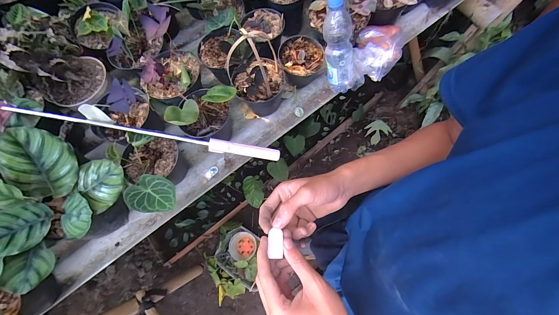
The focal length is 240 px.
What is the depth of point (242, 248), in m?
1.306
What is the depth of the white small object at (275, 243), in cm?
30.5
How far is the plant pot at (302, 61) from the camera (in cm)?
65.6
